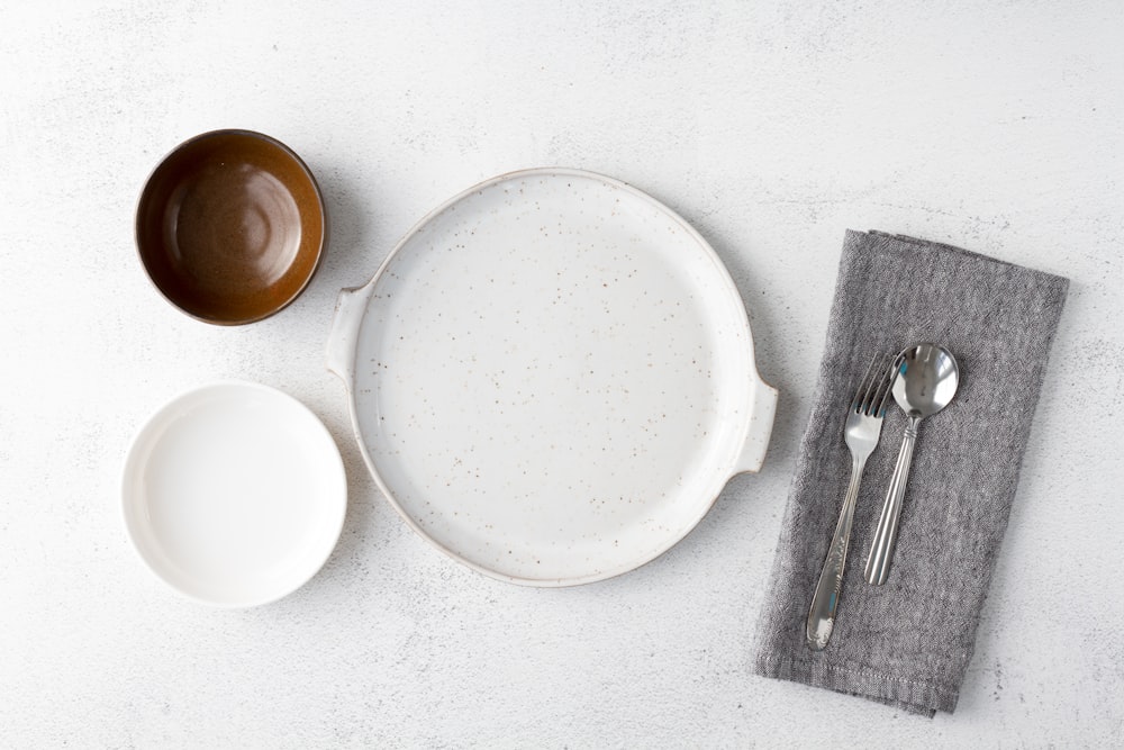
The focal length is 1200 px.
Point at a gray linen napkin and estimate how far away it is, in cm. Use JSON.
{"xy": [944, 473], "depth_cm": 74.2}
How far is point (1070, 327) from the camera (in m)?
0.755
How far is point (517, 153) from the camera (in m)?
0.756
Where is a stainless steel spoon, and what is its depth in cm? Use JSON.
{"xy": [918, 403], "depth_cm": 73.3}
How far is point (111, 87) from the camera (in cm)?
76.3
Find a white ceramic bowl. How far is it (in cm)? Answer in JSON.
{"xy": [234, 494], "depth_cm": 75.0}
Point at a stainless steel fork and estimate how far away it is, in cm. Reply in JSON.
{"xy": [861, 451], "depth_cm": 73.5}
